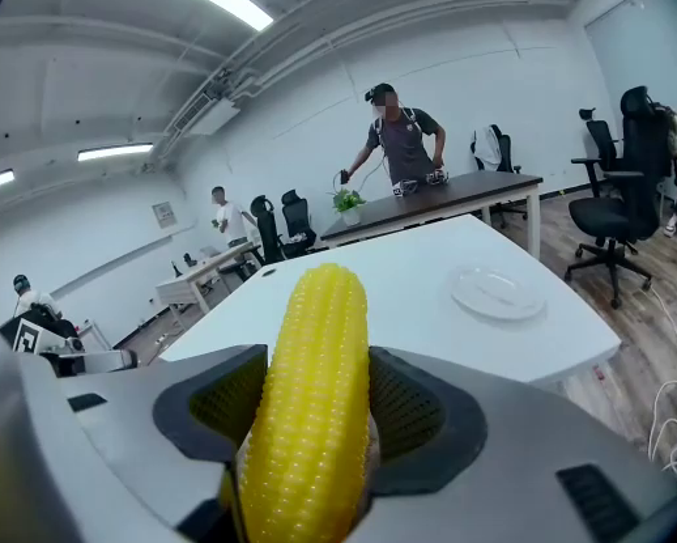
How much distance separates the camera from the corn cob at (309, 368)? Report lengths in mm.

89 millimetres.

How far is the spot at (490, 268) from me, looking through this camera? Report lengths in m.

0.345 metres.

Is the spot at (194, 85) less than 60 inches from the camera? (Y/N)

N.

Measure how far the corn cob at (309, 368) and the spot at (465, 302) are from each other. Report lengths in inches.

11.9 inches.

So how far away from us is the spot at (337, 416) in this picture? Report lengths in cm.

7.7 centimetres.

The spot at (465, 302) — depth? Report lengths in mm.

298 millimetres.

